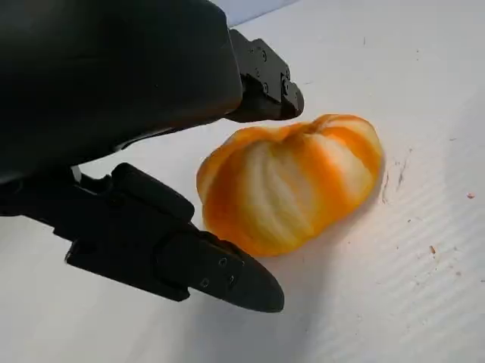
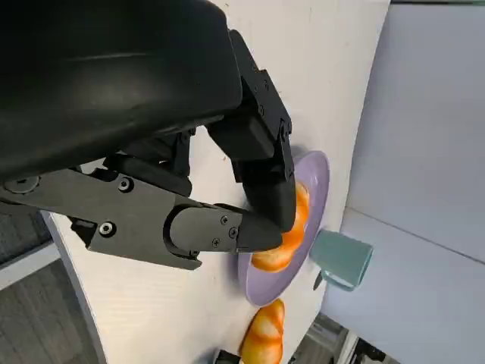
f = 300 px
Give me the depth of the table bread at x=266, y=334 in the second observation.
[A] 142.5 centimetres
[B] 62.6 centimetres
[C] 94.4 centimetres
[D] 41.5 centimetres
D
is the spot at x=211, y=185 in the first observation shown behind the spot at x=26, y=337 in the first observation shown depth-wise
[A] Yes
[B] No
B
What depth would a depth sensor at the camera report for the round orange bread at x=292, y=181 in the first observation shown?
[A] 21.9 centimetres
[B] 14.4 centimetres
B
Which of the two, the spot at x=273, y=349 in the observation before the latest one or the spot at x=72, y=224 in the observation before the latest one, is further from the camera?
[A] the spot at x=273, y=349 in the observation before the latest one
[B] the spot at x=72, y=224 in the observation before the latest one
A
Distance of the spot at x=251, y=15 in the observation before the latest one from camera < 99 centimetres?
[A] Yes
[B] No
A
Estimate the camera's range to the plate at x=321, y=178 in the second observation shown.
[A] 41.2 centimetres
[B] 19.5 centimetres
A
